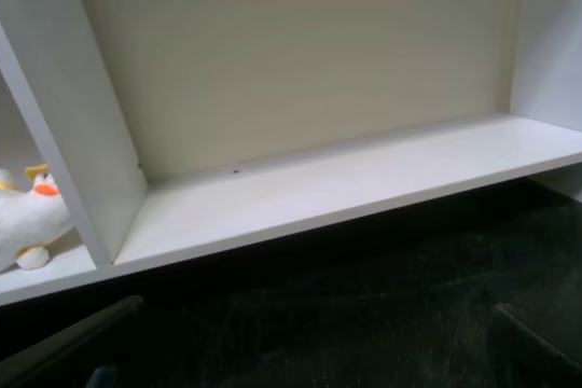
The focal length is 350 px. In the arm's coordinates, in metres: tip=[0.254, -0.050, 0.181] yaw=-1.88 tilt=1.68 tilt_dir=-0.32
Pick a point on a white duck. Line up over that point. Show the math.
White duck: pixel (22, 219)
Going straight down, the gripper lands: below the image
Gap right in the image ≈ -0.273 m
Gap up in the image ≈ 0.161 m
Image right, in the arm's axes = (cos(yaw), sin(yaw)) = (cos(-1.88), sin(-1.88)) = (-0.304, -0.953)
Image up, in the arm's axes = (-sin(yaw), cos(yaw)) = (0.953, -0.304)
Move = gap right × image right + gap up × image up = -0.273 × (-0.304, -0.953) + 0.161 × (0.953, -0.304) = (0.236, 0.211) m
Goal = tip + move = (0.254, -0.050) + (0.236, 0.211) = (0.490, 0.161) m
Distance to move = √(0.236² + 0.211²) = 0.317 m
Already lined up (within 0.02 m)? 0.317 ≥ 0.02, so no
